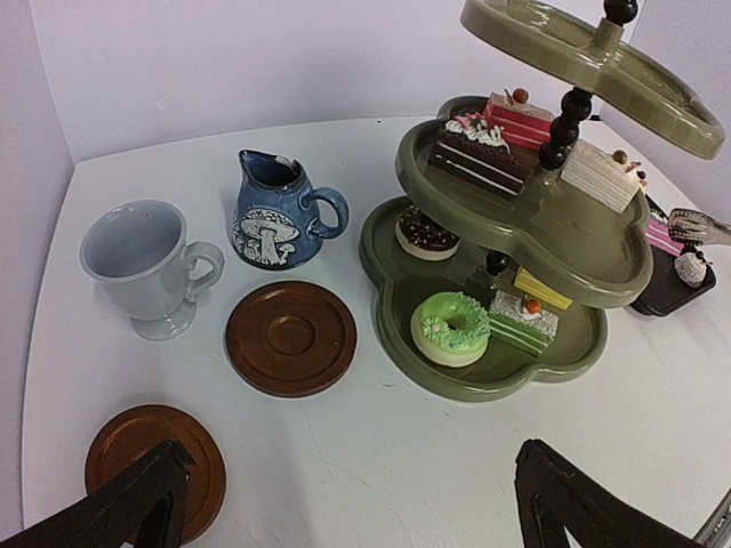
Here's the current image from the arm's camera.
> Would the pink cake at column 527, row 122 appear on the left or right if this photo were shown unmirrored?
Right
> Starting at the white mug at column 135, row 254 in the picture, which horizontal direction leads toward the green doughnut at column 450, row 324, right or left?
Right
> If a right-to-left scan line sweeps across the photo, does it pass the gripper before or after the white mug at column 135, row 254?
Before
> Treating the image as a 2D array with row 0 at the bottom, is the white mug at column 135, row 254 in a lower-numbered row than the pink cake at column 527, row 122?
Yes
